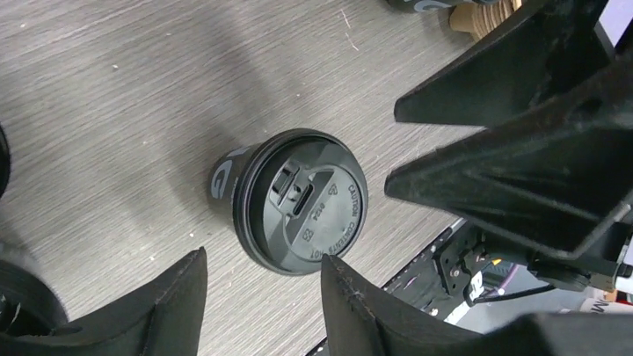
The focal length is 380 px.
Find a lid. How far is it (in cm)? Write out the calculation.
Pixel: (309, 193)
Edge pixels: (253, 237), (361, 169)
Size in pixels = √((361 - 253)² + (237 - 169)²) = 128 px
Physical size ≈ 7.8 cm
Distance from the camera = focal length × physical size / size in pixels = 380 × 7.8 / 128 = 23.2 cm
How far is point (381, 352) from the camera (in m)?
0.067
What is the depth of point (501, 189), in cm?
15.8
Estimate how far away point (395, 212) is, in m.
0.411
